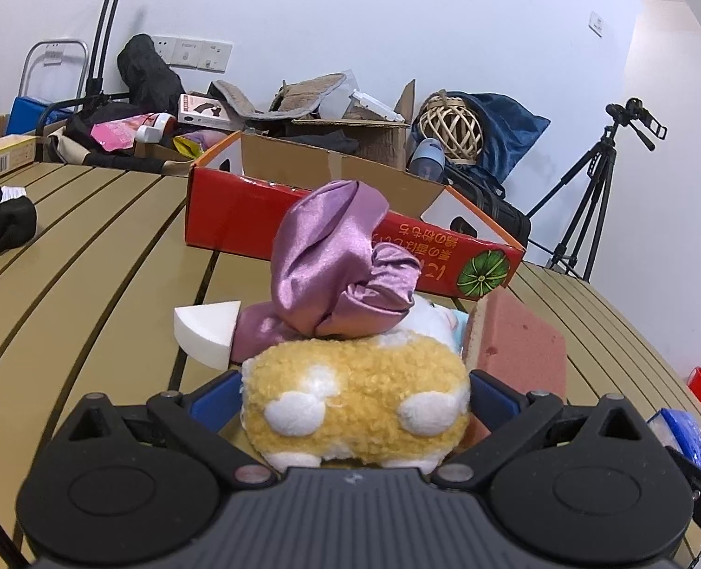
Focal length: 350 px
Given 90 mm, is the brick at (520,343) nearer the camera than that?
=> No.
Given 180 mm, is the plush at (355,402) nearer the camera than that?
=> Yes.
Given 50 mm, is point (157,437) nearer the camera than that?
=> No.
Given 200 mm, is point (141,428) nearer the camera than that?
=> Yes.
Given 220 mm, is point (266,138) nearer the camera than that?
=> No.
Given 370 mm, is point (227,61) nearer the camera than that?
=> No.
